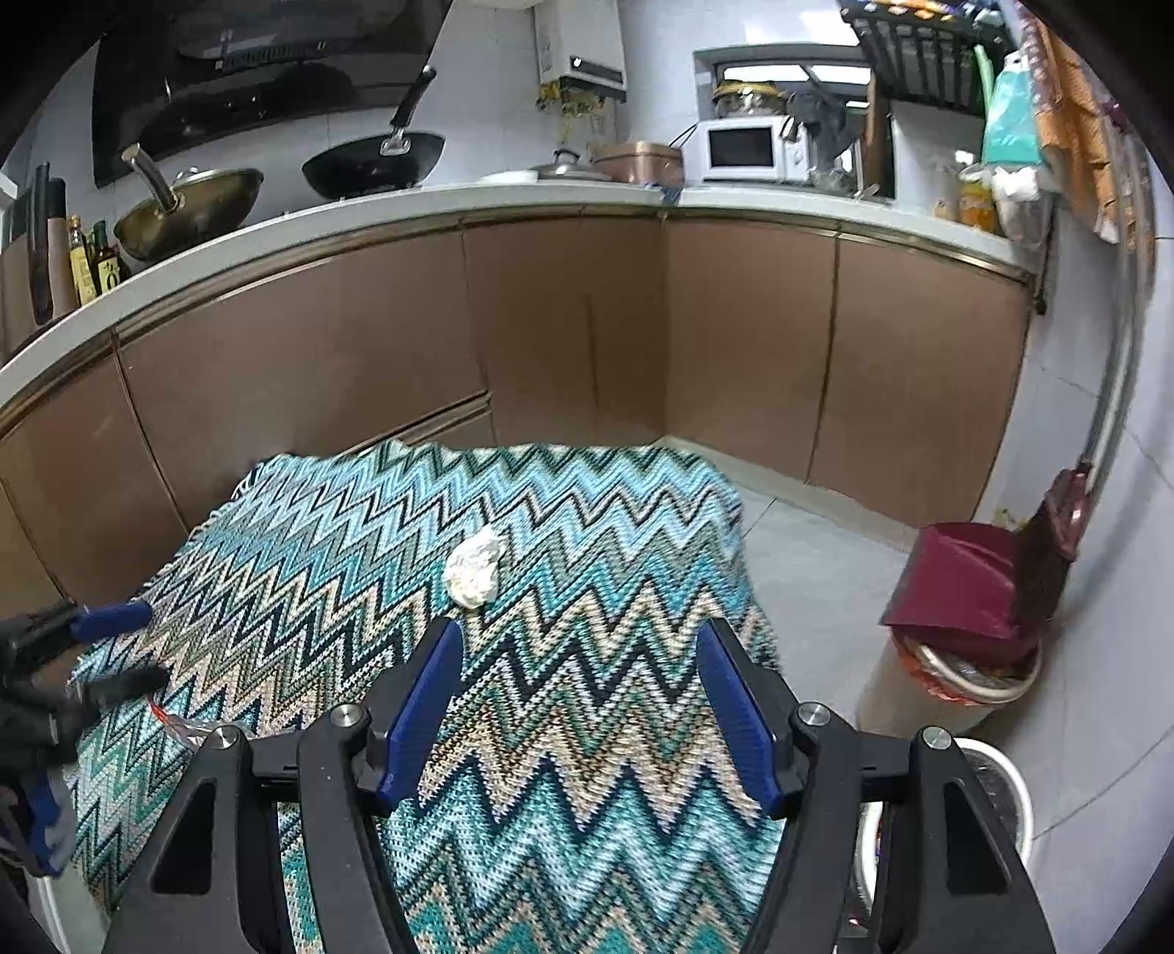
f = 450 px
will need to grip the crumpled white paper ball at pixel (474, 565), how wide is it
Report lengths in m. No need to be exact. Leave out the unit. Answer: 0.04
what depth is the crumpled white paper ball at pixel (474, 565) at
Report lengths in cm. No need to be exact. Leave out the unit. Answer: 32
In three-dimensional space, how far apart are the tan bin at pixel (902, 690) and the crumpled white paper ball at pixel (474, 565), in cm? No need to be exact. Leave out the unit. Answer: 59
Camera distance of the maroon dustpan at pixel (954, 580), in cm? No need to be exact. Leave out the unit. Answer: 48
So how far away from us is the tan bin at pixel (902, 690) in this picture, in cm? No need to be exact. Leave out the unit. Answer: 48
